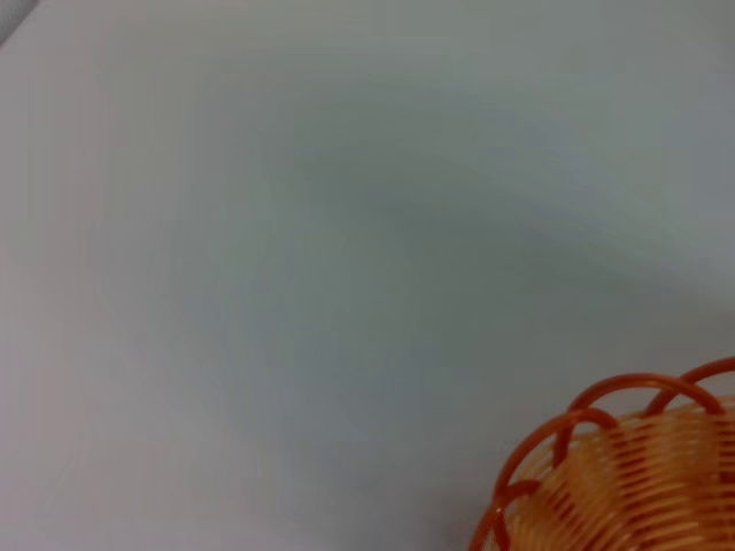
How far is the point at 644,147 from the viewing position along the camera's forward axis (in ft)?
0.917

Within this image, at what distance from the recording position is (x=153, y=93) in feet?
1.055

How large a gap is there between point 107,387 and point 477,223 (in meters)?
0.155

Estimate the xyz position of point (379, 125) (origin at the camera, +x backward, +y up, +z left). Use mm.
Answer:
(-299, 66, -9)

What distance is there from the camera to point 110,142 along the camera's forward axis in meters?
0.313

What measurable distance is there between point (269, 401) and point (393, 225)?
3.30 inches

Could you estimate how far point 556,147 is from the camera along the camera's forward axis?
28.4 cm

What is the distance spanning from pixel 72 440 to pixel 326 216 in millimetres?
127

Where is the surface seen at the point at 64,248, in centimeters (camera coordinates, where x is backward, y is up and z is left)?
(-29.3, 1.3, 12.2)

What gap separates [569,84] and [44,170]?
0.230 metres

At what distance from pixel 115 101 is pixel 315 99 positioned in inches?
3.66

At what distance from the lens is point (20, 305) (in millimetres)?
284

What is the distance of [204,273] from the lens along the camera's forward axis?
0.918 feet

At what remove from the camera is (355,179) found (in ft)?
0.950

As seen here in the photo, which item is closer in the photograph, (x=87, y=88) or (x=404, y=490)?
(x=404, y=490)

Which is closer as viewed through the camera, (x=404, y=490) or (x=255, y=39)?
(x=404, y=490)

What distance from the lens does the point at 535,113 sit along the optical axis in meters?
0.292

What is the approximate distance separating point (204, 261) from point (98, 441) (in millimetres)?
78

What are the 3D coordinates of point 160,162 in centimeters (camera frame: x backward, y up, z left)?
(-30.5, 5.1, 8.6)

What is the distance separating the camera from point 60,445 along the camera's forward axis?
0.846 ft

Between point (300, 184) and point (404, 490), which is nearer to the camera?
point (404, 490)
